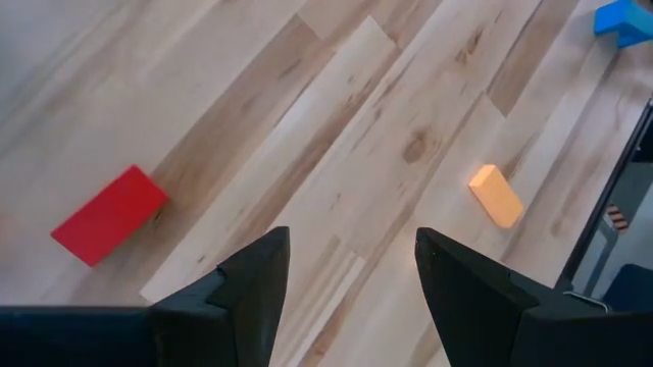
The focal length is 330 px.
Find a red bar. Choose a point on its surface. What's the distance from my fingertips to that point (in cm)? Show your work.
Where the fingertips would meet: pixel (359, 244), depth ≈ 11.0 cm
Red bar: pixel (108, 215), depth ≈ 19.9 cm
Forward = object depth - fingertip depth = 19.9 - 11.0 = 8.9 cm
Right of the fingertips ≈ -14.4 cm
Down from the fingertips ≈ -0.1 cm
Total distance = sqrt(forward^2 + right^2 + down^2) = sqrt(8.9^2 + (-14.4)^2 + (-0.1)^2) = 16.9 cm
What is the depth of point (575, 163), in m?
0.39
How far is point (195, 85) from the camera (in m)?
0.23
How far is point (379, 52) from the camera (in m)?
0.28
